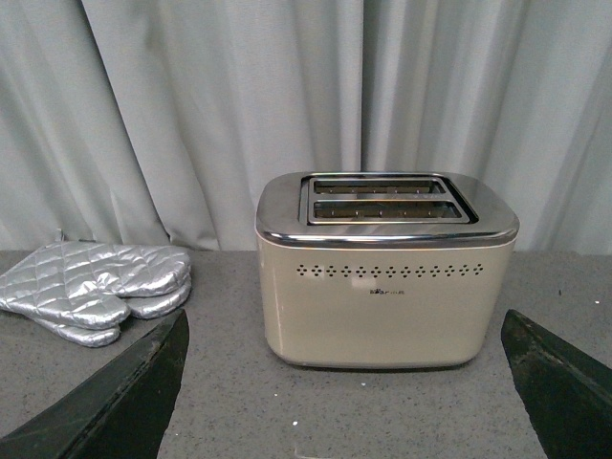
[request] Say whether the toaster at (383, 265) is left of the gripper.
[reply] no
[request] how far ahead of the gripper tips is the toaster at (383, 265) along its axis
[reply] ~8.0 in
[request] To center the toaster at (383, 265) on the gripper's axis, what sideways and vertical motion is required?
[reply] right 2.3 in, down 4.8 in
